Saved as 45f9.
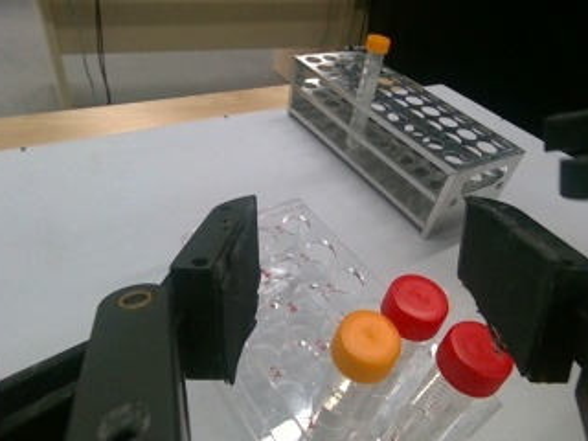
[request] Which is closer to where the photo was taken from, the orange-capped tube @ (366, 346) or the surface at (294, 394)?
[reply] The orange-capped tube @ (366, 346).
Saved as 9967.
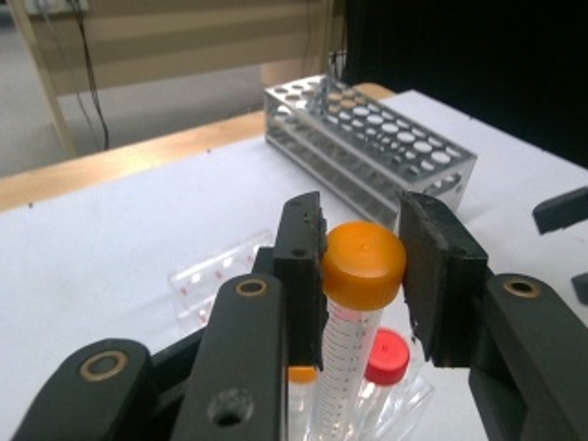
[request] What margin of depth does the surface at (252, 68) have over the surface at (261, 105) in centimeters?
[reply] 42.2 cm.
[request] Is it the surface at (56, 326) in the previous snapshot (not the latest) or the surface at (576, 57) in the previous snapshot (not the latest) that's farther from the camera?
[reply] The surface at (576, 57) in the previous snapshot (not the latest).
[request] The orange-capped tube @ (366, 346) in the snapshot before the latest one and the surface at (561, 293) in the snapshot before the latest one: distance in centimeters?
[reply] 6.5 cm.
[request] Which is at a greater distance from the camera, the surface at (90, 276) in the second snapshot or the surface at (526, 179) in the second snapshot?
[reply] The surface at (526, 179) in the second snapshot.
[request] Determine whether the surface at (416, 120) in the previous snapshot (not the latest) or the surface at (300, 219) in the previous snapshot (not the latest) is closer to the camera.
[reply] The surface at (300, 219) in the previous snapshot (not the latest).
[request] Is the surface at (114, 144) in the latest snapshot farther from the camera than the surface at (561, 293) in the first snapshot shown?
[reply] Yes.
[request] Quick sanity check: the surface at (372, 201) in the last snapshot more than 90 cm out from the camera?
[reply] No.
